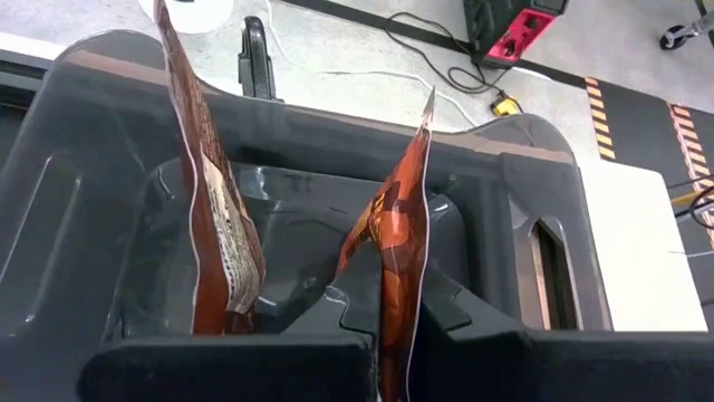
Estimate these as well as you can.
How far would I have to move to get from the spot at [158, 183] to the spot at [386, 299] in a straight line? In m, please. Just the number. 0.16
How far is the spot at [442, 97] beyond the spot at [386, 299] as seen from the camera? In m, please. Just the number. 1.36
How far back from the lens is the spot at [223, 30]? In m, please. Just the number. 1.26
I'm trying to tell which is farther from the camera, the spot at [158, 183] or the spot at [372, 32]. spot at [372, 32]
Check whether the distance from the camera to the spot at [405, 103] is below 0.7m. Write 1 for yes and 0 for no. 0
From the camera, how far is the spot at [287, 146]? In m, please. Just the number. 0.19
